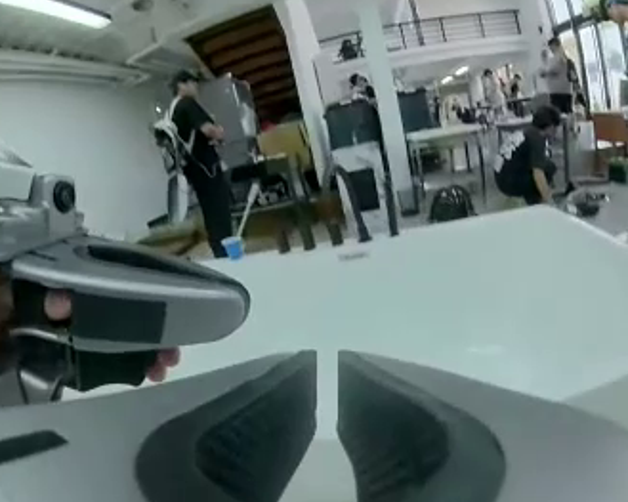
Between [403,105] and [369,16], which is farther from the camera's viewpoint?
[403,105]

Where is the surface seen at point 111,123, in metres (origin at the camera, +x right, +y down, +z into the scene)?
(-2.847, -1.685, 3.317)

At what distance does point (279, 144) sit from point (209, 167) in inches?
38.39

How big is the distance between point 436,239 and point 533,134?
1.878 m

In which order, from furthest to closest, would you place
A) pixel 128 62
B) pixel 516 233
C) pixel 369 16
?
1. pixel 128 62
2. pixel 369 16
3. pixel 516 233

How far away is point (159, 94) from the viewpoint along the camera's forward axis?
4254 millimetres

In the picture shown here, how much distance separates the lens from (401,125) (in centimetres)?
268.4

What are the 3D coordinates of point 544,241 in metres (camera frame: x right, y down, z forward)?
(0.692, -0.010, 0.719)

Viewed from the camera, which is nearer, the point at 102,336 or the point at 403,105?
the point at 102,336

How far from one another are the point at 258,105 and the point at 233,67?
33.69 inches

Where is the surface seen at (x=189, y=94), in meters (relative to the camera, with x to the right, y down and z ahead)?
(-1.048, -1.263, 2.071)

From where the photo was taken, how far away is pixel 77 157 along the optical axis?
2820 mm

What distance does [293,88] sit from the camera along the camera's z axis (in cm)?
414.3

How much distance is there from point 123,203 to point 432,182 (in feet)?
12.899

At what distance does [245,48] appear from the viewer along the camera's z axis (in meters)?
3.353

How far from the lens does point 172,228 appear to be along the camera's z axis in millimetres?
3795

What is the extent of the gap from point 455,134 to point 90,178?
421.7cm

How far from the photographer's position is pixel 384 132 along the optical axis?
2749mm

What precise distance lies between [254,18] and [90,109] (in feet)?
8.020

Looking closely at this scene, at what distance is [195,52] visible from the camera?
128.31 inches

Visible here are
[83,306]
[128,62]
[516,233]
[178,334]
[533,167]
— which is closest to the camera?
[83,306]

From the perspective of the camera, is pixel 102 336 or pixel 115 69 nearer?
pixel 102 336

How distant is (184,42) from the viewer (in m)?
3.039
